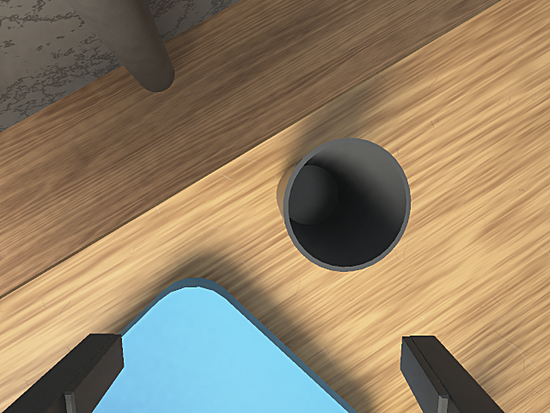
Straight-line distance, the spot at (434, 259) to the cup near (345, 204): 11 centimetres.
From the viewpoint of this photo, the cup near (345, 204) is 28 centimetres away.
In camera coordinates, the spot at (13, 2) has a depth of 44 centimetres.
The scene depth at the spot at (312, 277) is 30 centimetres.
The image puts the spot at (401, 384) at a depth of 33 centimetres.
